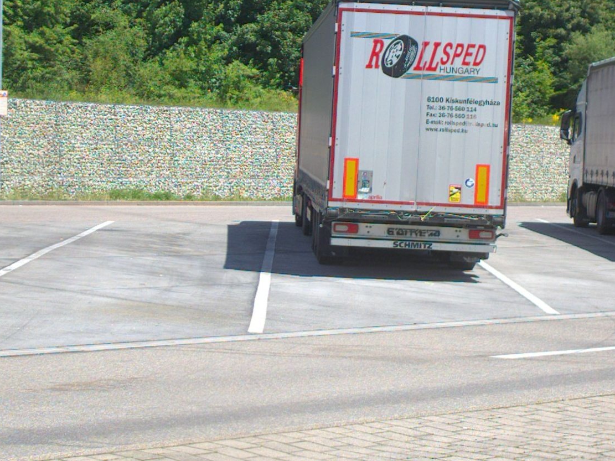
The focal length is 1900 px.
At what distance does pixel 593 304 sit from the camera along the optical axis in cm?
2394

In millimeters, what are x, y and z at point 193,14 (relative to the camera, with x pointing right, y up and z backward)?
(-3429, 6453, -56911)

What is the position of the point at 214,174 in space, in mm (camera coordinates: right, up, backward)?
(-2638, 1579, -53672)

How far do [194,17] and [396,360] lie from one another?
41831 millimetres

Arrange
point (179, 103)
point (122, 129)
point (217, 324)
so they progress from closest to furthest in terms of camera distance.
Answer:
point (217, 324) < point (122, 129) < point (179, 103)

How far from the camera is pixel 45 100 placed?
4985 centimetres

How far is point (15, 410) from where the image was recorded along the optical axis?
12.2m

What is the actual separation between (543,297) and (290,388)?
1132cm

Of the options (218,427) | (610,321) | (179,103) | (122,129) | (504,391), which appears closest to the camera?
(218,427)

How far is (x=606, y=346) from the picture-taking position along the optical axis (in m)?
17.9

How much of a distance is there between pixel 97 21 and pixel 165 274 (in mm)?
30636

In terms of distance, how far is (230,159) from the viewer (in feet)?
178

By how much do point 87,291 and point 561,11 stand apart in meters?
49.9

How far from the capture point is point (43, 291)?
73.6 feet

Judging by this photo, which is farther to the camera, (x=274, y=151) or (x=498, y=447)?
(x=274, y=151)

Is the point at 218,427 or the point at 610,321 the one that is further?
the point at 610,321

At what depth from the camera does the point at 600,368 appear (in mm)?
15320

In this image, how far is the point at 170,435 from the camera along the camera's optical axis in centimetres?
1102

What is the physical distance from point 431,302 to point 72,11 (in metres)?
31.6

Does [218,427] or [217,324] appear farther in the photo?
[217,324]

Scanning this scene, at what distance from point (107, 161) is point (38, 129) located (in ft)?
7.70

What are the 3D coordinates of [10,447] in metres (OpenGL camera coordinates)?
(-1.61, -1.17, -10.28)

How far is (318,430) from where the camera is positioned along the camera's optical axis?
10.4m
